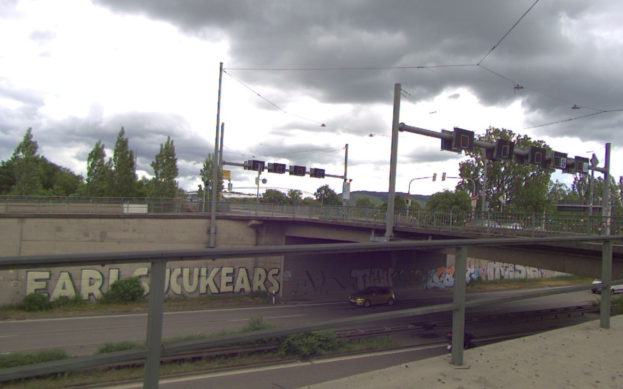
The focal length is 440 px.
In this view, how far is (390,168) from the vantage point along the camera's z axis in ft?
83.3

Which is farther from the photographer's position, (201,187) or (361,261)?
(201,187)

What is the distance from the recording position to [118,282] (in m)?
30.4

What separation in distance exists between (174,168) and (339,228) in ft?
69.2

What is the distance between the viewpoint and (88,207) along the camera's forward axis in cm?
3015

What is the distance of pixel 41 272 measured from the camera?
93.4ft

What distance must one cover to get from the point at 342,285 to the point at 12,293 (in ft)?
87.3

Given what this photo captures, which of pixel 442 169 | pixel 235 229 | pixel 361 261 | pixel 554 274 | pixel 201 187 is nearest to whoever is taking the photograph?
pixel 235 229

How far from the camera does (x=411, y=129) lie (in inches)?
1042

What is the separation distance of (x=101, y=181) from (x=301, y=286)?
2069cm

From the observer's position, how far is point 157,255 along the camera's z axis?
3267cm

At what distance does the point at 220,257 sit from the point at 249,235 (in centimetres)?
298

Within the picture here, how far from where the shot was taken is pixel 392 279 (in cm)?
4581

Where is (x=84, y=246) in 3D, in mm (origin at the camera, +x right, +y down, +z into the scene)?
(-15816, 3468, 29908)

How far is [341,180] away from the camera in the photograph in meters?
64.2

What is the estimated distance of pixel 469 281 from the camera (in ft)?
172

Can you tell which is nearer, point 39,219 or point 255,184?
point 39,219

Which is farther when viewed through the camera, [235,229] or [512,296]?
[512,296]

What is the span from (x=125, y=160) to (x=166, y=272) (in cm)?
1861

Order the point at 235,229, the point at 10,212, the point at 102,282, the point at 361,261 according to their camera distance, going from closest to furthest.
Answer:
1. the point at 10,212
2. the point at 102,282
3. the point at 235,229
4. the point at 361,261

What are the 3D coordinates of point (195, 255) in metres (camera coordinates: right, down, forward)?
(-9.14, 4.60, 34.27)

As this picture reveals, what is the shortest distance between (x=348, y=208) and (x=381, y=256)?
17415mm

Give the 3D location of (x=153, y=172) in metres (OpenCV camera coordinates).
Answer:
(-16.09, -2.17, 44.35)
